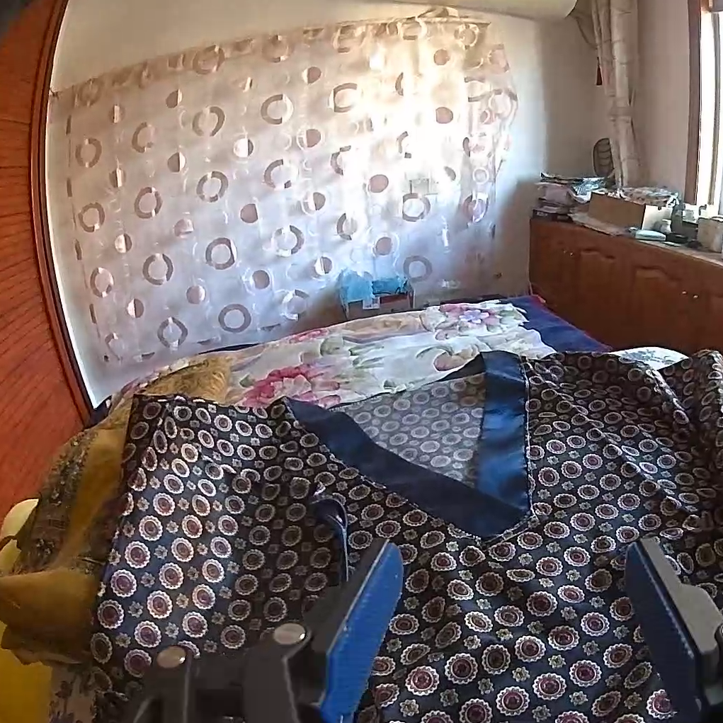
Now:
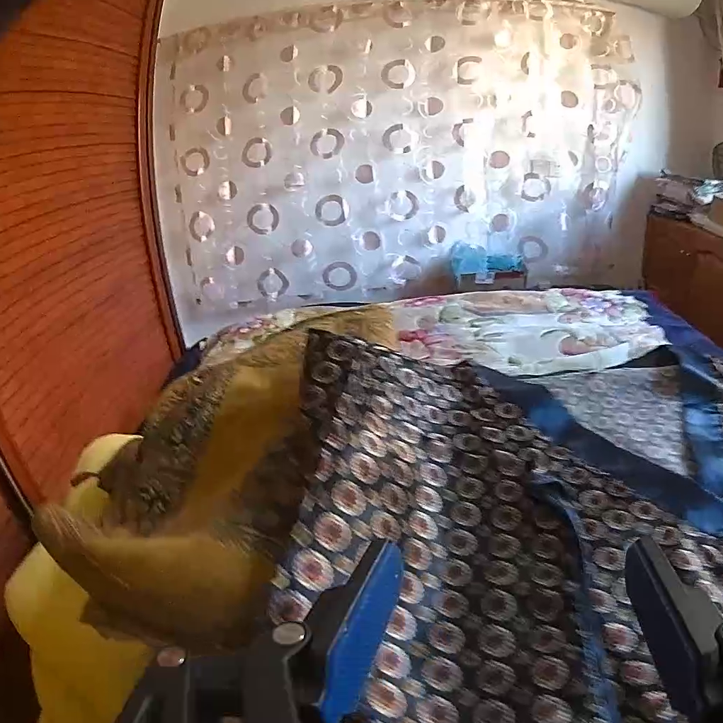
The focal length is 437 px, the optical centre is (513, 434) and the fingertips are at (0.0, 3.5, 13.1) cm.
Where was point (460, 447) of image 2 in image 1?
[265, 478]
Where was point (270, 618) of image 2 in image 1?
[99, 622]
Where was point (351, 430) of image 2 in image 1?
[153, 475]
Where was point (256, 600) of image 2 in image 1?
[89, 609]
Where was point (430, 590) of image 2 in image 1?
[221, 599]
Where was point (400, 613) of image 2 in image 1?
[196, 617]
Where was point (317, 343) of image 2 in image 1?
[137, 406]
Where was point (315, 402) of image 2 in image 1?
[129, 456]
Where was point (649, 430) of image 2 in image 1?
[442, 441]
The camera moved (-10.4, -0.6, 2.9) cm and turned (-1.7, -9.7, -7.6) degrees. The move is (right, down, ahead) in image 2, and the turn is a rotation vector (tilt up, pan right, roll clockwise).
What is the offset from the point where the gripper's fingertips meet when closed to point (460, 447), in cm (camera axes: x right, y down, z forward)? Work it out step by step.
Match in image 1: (265, 478)
Lens distortion: too large to triangulate
Depth: about 29.1 cm
Right of the camera = (x - centre x) * depth / focal length = (460 - 513) * 29.1 / 437 = -3.5 cm
Down from the camera = (y - centre y) * depth / focal length = (447 - 434) * 29.1 / 437 = 0.9 cm
Offset = (right, down, depth) - fingertips = (-3.5, 0.9, 29.1) - (0.0, 3.5, 13.1) = (-3.5, -2.6, 16.0) cm
Between the fingers? no
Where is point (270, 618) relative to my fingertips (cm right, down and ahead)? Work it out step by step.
Match in image 1: (99, 622)
Lens distortion: too large to triangulate
Depth: about 13.2 cm
Right of the camera: about -8.9 cm
Down from the camera: about 6.8 cm
Offset = (right, down, depth) - fingertips = (-8.9, 6.8, 13.2) - (0.0, 3.5, 13.1) = (-8.9, 3.3, 0.1) cm
Between the fingers? no
